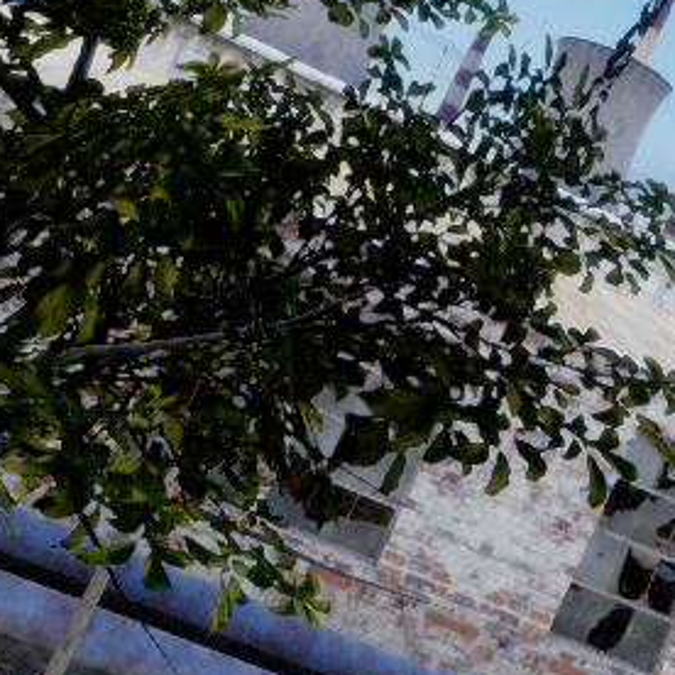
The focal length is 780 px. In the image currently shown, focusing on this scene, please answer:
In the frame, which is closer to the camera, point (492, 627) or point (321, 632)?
point (321, 632)

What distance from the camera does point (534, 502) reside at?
36.4 ft

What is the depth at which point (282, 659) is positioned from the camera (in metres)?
9.11

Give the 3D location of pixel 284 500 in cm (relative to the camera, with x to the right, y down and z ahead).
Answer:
(-72, 261, 1483)

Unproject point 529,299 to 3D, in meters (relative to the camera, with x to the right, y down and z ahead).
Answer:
(0.87, -0.17, 3.47)

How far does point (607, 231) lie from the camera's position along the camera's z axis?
4.74 metres

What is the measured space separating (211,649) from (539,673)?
4899mm

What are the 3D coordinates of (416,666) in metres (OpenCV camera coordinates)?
(0.98, 3.40, 9.38)

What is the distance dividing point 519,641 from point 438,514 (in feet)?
6.88

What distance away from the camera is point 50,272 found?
11.9ft

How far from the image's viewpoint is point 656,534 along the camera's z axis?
21.9 m

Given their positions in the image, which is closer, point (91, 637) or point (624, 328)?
point (91, 637)

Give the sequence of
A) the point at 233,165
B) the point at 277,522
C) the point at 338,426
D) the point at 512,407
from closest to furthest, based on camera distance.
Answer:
the point at 512,407
the point at 233,165
the point at 277,522
the point at 338,426

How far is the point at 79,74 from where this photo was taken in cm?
525

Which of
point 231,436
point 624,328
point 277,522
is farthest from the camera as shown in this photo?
point 624,328

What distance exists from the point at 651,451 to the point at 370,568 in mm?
11838

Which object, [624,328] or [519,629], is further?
[624,328]

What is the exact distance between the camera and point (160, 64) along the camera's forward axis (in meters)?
31.7

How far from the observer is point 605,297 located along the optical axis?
47.5ft

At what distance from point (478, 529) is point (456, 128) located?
7.27 m

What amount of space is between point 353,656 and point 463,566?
2610mm

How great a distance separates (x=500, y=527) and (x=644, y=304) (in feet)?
23.0

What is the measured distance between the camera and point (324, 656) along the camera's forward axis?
30.0ft
